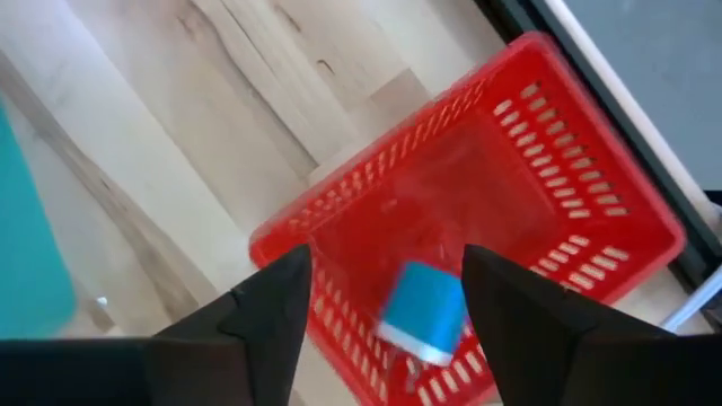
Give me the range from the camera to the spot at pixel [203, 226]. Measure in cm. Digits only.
20.7
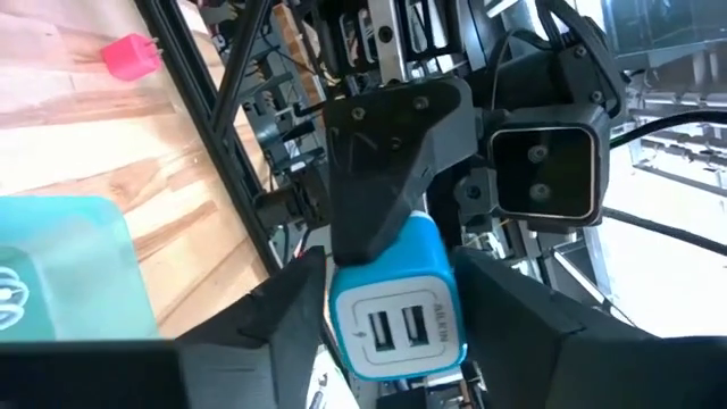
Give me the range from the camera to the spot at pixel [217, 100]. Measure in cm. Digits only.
49.6
